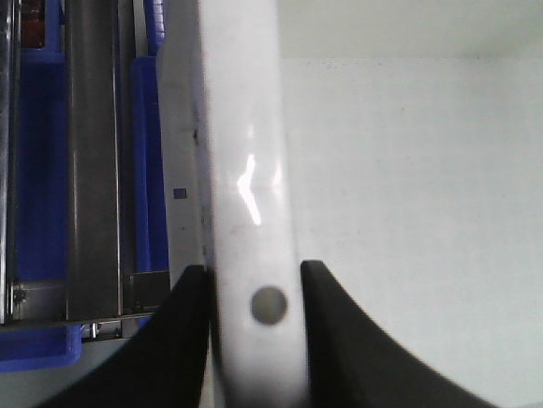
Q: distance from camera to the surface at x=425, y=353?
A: 31 cm
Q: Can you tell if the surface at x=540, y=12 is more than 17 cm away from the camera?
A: yes
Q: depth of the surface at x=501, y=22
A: 32 cm
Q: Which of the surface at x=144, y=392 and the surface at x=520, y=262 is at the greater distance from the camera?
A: the surface at x=520, y=262
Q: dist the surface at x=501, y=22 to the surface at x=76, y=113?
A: 30 cm
